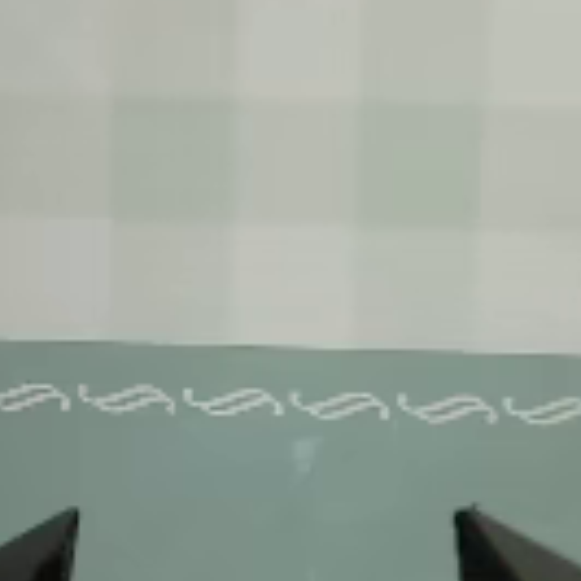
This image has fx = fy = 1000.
Can you tell how far the spot at 465,338 is from the camera?
(A) 1484 mm
(B) 342 mm
(C) 3091 mm
(D) 713 mm
Answer: B
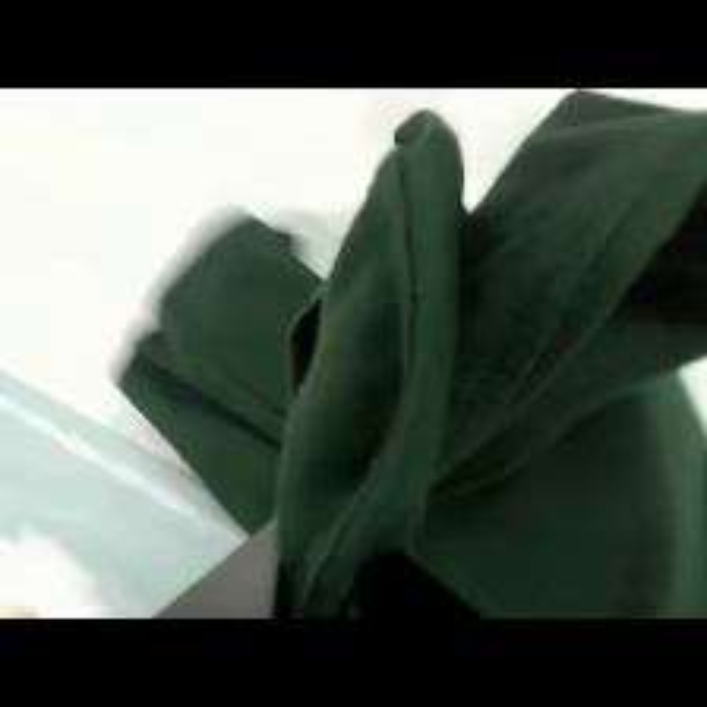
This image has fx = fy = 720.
Can you tell how far the spot at 71,468 is from the camera?
(A) 226 mm
(B) 833 mm
(C) 434 mm
Answer: C
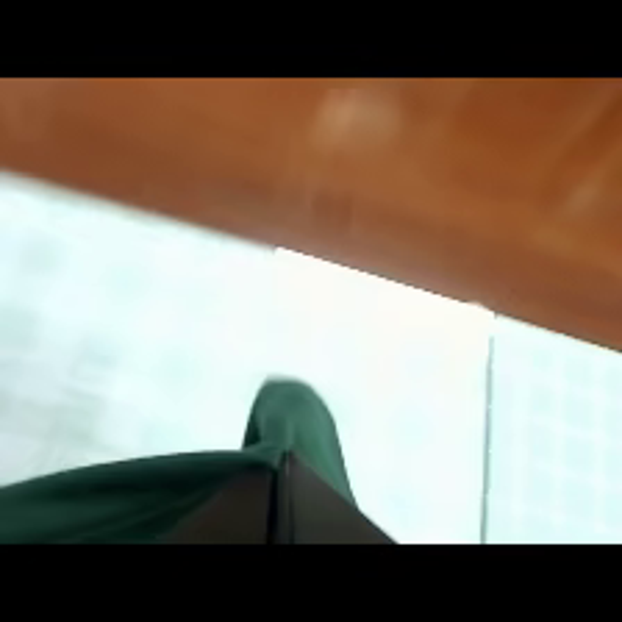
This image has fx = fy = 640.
Can you tell how far the spot at 384,467 is from the camera?
(A) 645 mm
(B) 294 mm
(C) 1413 mm
(D) 134 mm
Answer: A
